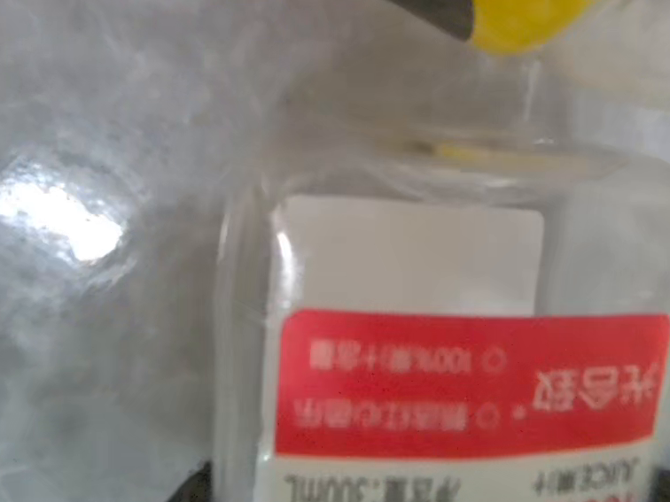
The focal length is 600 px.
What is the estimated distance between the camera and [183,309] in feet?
0.379

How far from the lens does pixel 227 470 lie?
0.074 m

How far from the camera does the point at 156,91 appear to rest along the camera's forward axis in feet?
0.340

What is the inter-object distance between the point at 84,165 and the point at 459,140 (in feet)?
0.211

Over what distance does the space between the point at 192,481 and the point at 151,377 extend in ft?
0.087

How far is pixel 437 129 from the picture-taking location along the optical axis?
0.109 meters

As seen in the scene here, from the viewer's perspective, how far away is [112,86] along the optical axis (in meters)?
0.103

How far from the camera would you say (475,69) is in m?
0.106

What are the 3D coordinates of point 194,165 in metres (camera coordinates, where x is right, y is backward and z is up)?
(-0.024, -0.108, 0.014)

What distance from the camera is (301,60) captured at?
0.340ft

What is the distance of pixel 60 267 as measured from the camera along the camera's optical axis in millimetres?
111

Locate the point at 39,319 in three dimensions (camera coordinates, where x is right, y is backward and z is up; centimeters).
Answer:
(-4.9, -11.4, -1.0)

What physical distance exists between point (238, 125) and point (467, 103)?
0.137 feet

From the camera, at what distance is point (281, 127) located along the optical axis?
4.21 inches

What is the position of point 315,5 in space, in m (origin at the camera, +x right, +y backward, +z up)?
(-0.003, -0.101, 0.040)
